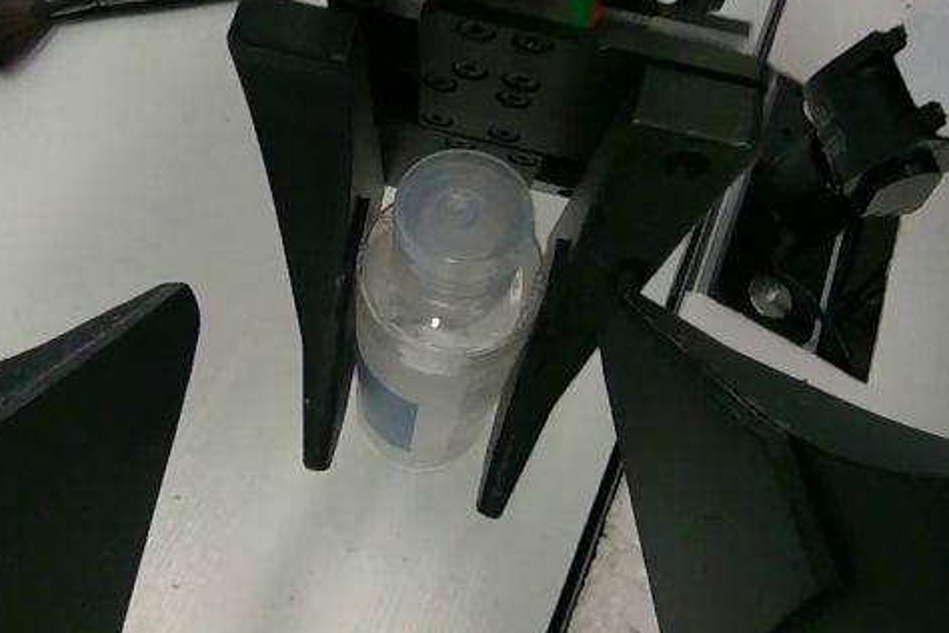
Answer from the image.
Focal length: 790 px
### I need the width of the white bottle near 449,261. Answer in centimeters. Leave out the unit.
3.6

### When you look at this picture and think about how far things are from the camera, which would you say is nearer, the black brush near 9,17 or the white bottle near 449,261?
white bottle

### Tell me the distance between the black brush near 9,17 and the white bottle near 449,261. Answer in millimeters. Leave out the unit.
413

